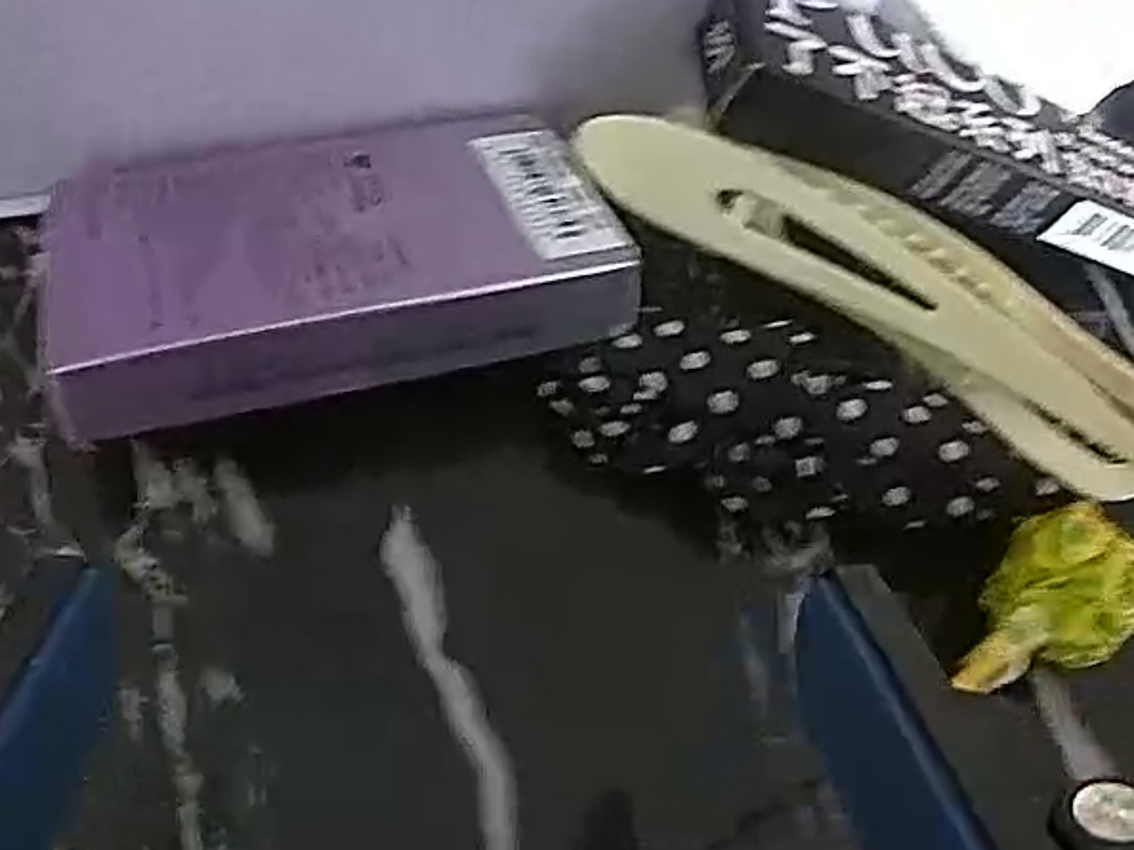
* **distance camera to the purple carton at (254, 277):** 0.175 m
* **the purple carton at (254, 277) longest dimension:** 0.090 m
